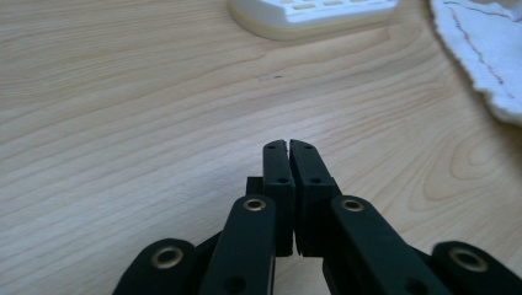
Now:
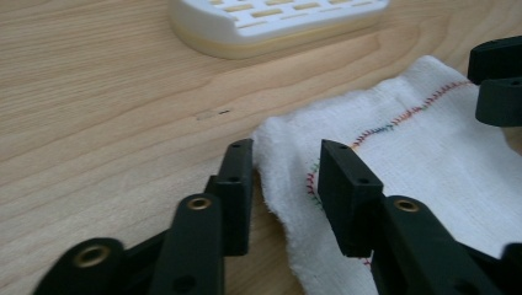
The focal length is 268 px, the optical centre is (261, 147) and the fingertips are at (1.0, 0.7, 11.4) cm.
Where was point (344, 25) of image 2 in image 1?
[362, 19]
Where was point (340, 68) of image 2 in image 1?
[359, 51]
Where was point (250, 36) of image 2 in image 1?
[295, 22]
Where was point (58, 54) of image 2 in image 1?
[154, 30]
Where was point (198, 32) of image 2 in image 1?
[256, 18]
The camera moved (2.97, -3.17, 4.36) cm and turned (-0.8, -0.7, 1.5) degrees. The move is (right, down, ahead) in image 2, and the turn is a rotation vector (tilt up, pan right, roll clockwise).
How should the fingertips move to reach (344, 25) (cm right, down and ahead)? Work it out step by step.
Match in image 1: (362, 19)
Lens distortion: small
With the camera's turn undone = (362, 19) rotated by (0.8, 0.7, -1.5) degrees = (363, 11)
Disparity in x = 363 - 344 = 19 px
Pixels from centre = 363 - 261 = 102 px
Depth = (focal length * move right - pixels from centre * move ahead) / disparity = (268 * 2.97 - 102 * 4.36) / 19 = (795.96 - 444.72) / 19 = 351.24 / 19 = 18.5 cm
Right of the camera = (x - centre x) * depth / focal length = (344 - 261) * 18.5 / 268 = 5.7 cm
Down from the camera = (y - centre y) * depth / focal length = (25 - 147) * 18.5 / 268 = -8.4 cm
From the fingertips = (right, down, depth) - fingertips = (5.7, -8.4, 18.5) - (1.0, 0.7, 11.4) = (4.7, -9.1, 7.1) cm
Between the fingers? no
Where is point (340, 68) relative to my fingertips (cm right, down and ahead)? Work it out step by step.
Match in image 1: (359, 51)
Lens distortion: small
With the camera's turn undone = (359, 51) rotated by (0.8, 0.7, -1.5) degrees = (361, 44)
Disparity in y = 44 - 68 = -24 px
Pixels from centre = 44 - 147 = -103 px
Depth = (focal length * move down - pixels from centre * move ahead) / disparity = (268 * (-3.17) - (-103) * 4.36) / (-24) = (-849.56 - (-449.08)) / (-24) = -400.48 / (-24) = 16.7 cm
Right of the camera = (x - centre x) * depth / focal length = (340 - 261) * 16.7 / 268 = 4.9 cm
Down from the camera = (y - centre y) * depth / focal length = (68 - 147) * 16.7 / 268 = -4.9 cm
From the fingertips = (right, down, depth) - fingertips = (4.9, -4.9, 16.7) - (1.0, 0.7, 11.4) = (3.9, -5.6, 5.3) cm
Between the fingers? no
